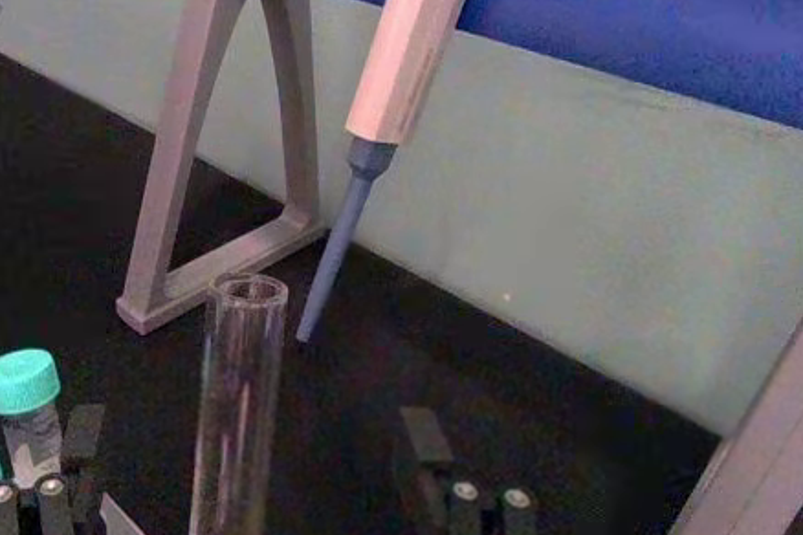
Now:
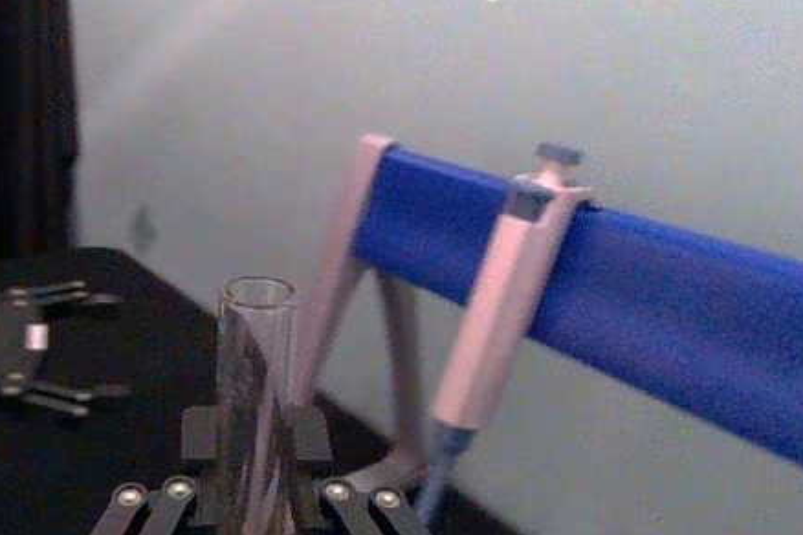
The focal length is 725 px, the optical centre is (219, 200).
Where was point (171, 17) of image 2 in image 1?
out of view
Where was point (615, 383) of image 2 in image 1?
[527, 105]
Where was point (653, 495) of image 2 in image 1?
[559, 219]
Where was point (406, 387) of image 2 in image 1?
[297, 136]
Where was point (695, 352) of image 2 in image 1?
[671, 12]
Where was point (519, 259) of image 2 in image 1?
out of view
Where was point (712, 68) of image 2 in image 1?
out of view
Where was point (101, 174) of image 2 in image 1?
out of view
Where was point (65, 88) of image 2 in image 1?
out of view
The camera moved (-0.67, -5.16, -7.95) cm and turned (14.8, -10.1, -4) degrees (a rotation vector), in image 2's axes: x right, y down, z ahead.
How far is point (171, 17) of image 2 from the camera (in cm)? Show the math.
In image 1: out of view, so can't triangulate
Estimated depth ≈ 80.7 cm
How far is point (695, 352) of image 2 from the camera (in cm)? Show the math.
In image 1: (671, 12)
Lens distortion: small
Without the rotation = (671, 12) rotated by (-14.8, 10.1, 4) degrees = (862, 231)
Shift in x = 862 − 695 = 167 px
Pixels from centre = 862 − 219 = 643 px
Depth = (focal length × move right − pixels from centre × move ahead) / shift = (725 × (-0.67) − 643 × (-7.95)) / 167 = (-485.75 − (-5111.85)) / 167 = 4626.1 / 167 = 27.7 cm
